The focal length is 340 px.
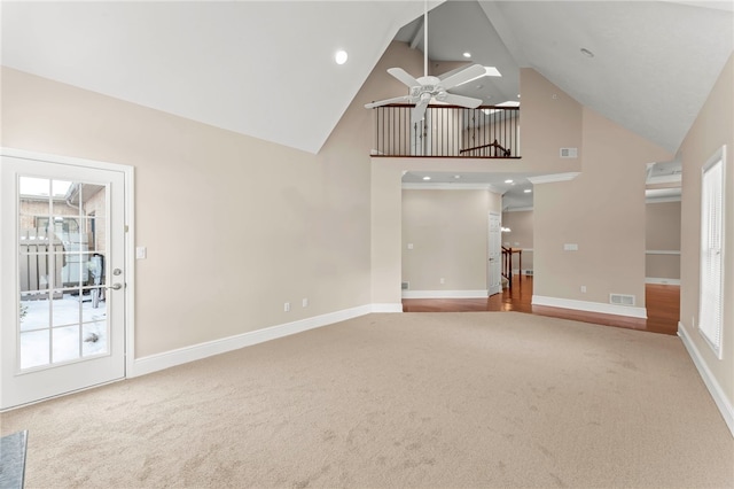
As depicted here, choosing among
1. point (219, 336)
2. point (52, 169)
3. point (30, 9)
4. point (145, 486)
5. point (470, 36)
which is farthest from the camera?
point (470, 36)

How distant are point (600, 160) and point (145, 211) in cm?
725

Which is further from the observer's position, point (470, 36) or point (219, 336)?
point (470, 36)

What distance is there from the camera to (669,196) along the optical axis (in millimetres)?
9867

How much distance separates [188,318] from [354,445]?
2.51 m

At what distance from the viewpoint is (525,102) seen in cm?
662

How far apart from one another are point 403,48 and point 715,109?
6.16 metres

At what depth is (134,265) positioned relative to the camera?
134 inches

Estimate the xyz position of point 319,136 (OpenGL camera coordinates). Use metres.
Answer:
(-0.70, 1.60, -5.02)

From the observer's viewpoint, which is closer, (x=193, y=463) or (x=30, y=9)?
(x=193, y=463)

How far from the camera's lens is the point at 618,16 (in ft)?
11.2

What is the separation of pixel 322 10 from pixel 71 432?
14.3 ft

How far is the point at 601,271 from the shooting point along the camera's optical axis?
251 inches

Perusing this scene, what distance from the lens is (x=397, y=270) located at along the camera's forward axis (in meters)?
6.32

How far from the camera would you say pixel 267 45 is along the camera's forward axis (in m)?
3.59

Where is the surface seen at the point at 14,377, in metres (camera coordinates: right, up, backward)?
(-2.85, -1.07, -2.75)

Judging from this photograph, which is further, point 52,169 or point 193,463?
point 52,169

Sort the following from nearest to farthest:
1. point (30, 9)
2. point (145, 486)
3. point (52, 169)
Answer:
point (145, 486) < point (30, 9) < point (52, 169)

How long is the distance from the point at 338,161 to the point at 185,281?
301 centimetres

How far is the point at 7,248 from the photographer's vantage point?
2742 mm

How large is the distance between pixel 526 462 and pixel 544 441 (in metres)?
0.30

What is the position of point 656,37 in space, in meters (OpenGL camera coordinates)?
(2.78, 1.99, -3.27)

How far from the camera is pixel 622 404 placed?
2795mm
